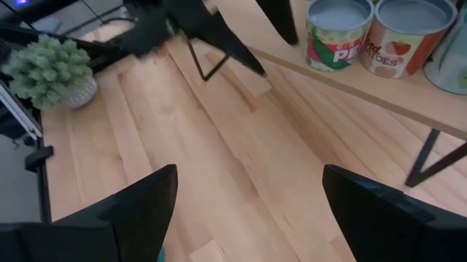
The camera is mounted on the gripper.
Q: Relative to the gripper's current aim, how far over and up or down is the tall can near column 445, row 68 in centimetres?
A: 19.4 cm to the right, 3.4 cm up
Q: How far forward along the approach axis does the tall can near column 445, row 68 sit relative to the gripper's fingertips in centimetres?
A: 13.6 cm
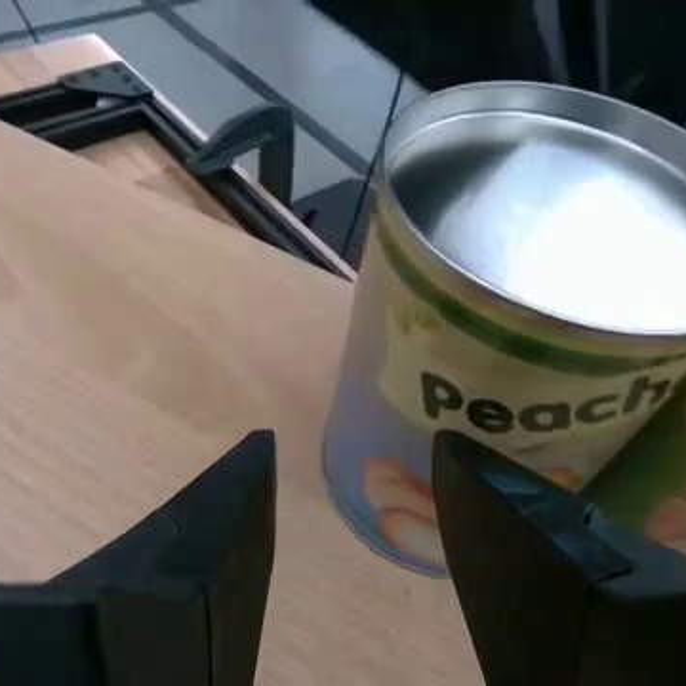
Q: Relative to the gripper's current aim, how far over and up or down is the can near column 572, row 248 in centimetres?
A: 3.2 cm to the right, 3.6 cm up
